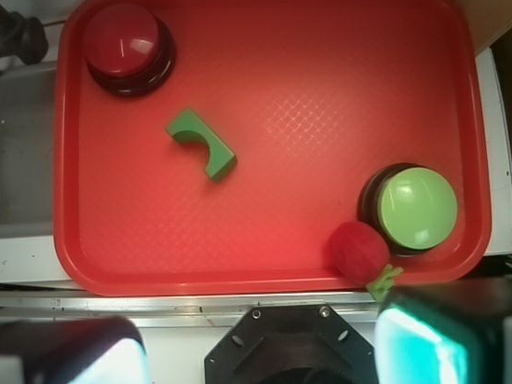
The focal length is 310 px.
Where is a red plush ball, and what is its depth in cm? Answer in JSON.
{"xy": [359, 251], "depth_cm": 24.8}
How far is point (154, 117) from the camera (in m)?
0.29
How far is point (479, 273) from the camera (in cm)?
29.6
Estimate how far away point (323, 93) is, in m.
0.30
